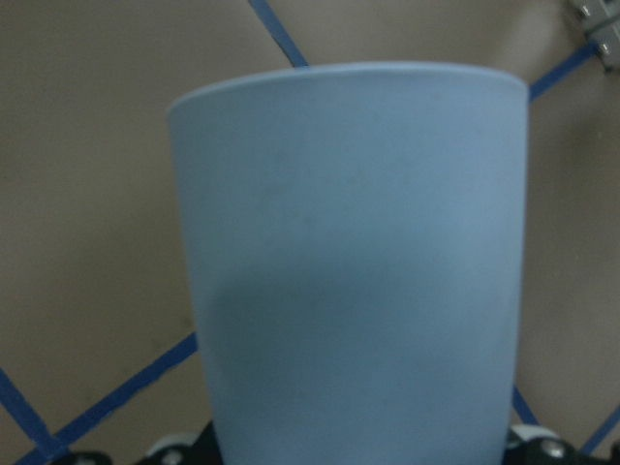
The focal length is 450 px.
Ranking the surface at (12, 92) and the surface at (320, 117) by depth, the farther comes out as the surface at (12, 92).
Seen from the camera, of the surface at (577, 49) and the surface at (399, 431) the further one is the surface at (577, 49).
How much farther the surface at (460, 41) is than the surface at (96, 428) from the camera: 7.8 centimeters.
